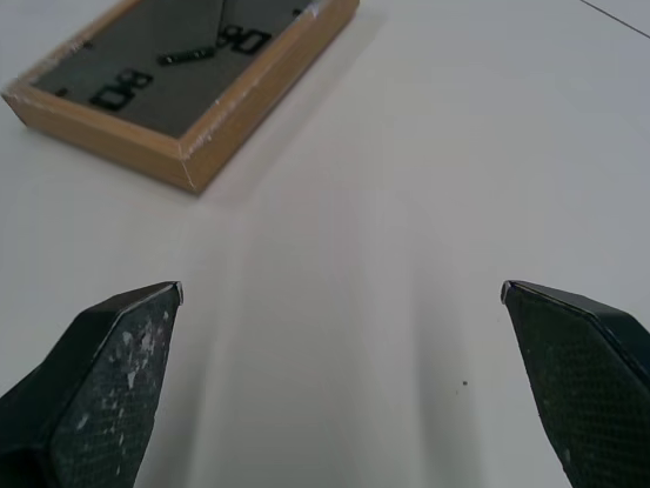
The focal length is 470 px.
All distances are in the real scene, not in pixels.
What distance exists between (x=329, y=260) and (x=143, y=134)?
8.9 cm

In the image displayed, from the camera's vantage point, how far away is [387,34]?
25.6 centimetres

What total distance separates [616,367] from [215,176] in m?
0.17

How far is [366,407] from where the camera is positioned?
0.14m

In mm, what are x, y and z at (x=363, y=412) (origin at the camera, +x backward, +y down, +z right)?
(-143, 52, 12)

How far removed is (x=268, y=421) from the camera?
0.14 meters

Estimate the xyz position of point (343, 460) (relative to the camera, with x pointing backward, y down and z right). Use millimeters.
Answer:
(-135, 63, 5)

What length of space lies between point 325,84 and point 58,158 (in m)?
0.14

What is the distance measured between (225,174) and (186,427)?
0.11 m

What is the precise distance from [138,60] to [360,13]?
0.425 feet

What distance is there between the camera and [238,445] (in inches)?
5.49

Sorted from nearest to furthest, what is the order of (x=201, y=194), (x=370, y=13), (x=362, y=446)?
(x=362, y=446)
(x=201, y=194)
(x=370, y=13)

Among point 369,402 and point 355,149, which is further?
point 355,149

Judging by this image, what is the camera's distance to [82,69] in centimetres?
21.6

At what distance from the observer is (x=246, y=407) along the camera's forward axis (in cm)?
14.5

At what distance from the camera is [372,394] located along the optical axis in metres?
0.14

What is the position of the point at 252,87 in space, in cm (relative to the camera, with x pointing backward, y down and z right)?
(-19.5, -6.6, -3.1)

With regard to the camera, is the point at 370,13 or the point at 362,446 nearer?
the point at 362,446

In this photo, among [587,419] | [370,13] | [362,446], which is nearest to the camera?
[587,419]

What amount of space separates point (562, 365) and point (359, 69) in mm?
197

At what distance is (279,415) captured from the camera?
5.63 inches

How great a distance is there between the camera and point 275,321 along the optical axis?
6.28 inches
